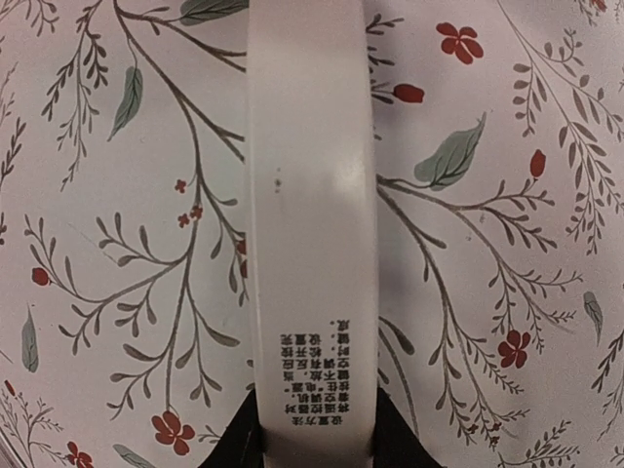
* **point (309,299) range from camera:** 7.0 centimeters.
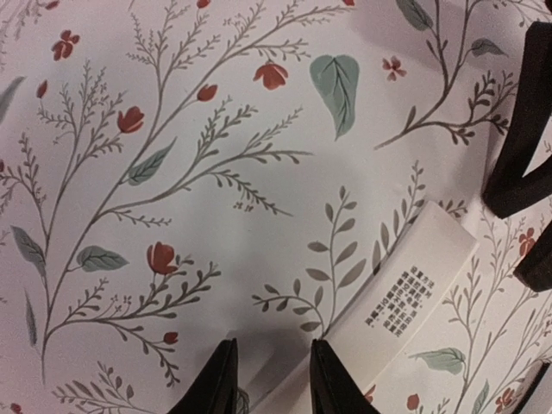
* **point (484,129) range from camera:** 10.4 centimeters.
